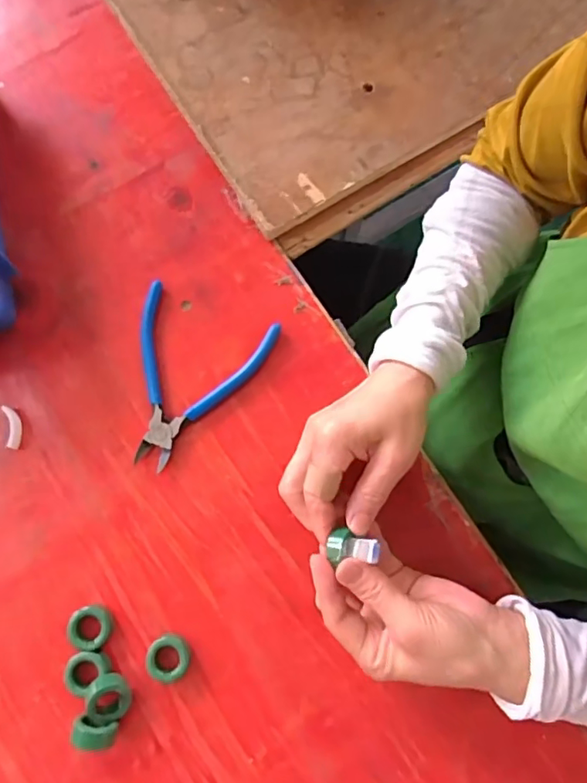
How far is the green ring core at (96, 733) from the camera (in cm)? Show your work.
Edge pixels: (71, 732), (117, 732)
Actual span across the line of sight ≈ 3.3 cm
Span in the image = 117 - 71 = 46 px
Focal length ≈ 540 px
Distance from the camera = focal length × actual span / span in the image = 540 × 3.3 / 46 = 38.7 cm
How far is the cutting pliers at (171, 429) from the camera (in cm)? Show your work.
Edge pixels: (134, 462), (280, 325)
Actual span across the line of sight ≈ 16.3 cm
Span in the image = √((280 - 134)² + (462 - 325)²) = 200 px
Distance from the camera = focal length × actual span / span in the image = 540 × 16.3 / 200 = 44.0 cm
